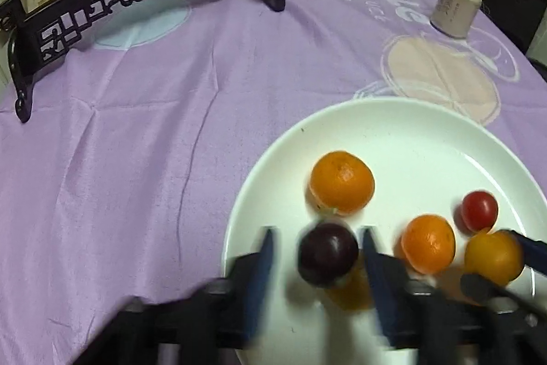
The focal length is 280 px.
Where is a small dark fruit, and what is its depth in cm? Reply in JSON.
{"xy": [328, 250], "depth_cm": 11.5}
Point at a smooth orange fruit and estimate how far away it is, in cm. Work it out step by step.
Pixel: (340, 183)
Endpoints: (310, 176), (374, 189)
Size in pixels = √((374 − 310)² + (189 − 176)²) = 65 px
Actual size ≈ 3.9 cm
Distance from the camera = focal length × actual size / size in pixels = 280 × 3.9 / 65 = 16.8 cm
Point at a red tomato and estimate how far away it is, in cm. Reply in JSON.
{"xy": [478, 210], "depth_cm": 17.4}
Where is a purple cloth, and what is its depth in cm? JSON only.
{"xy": [97, 202], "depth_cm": 16.7}
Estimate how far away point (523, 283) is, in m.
0.167
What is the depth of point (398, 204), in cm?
19.8
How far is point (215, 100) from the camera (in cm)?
23.5
